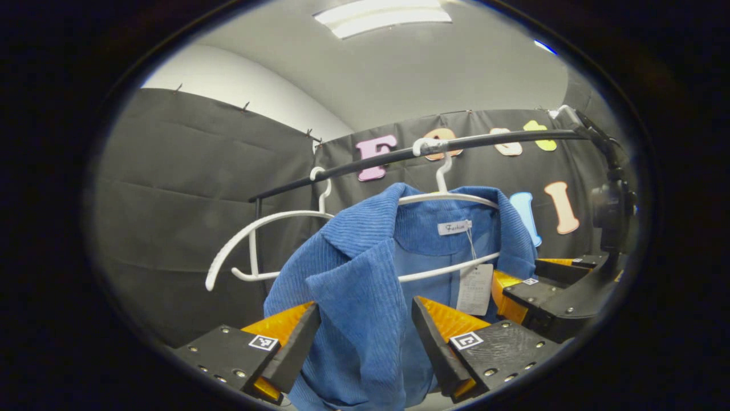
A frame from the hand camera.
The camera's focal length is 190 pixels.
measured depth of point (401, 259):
210mm
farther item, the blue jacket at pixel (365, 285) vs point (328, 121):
point (328, 121)
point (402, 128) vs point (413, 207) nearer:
point (413, 207)
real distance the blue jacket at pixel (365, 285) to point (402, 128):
1220mm
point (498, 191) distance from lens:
214mm
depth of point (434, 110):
2301mm
